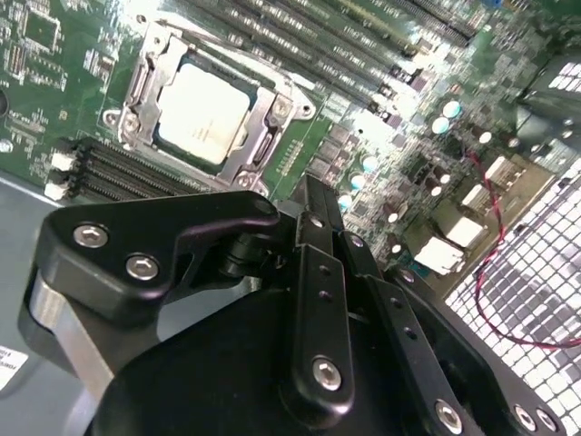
**I need to know: is the point at x=221, y=24 over 12cm from the camera?
(a) No
(b) Yes**
(b) Yes

**Guess how far the cpu at x=202, y=113 is from the lens.
(a) 19.2cm
(b) 37.1cm**
(a) 19.2cm

**What's the depth to the point at x=247, y=216?
(a) 16.7cm
(b) 10.5cm**
(b) 10.5cm

**Please give distance of the cpu at x=202, y=113 from the point at x=203, y=154.
(a) 1.2cm
(b) 2.3cm**
(b) 2.3cm

**Could you estimate how far the point at x=192, y=159 is from the camera?
(a) 37.8cm
(b) 20.7cm
(c) 126.7cm
(d) 69.2cm**
(b) 20.7cm

**depth from camera for the point at x=351, y=94
(a) 19.1cm
(b) 37.4cm
(c) 9.7cm**
(a) 19.1cm

**Depth to the point at x=19, y=267, please.
(a) 17.4cm
(b) 35.3cm
(c) 8.6cm**
(a) 17.4cm

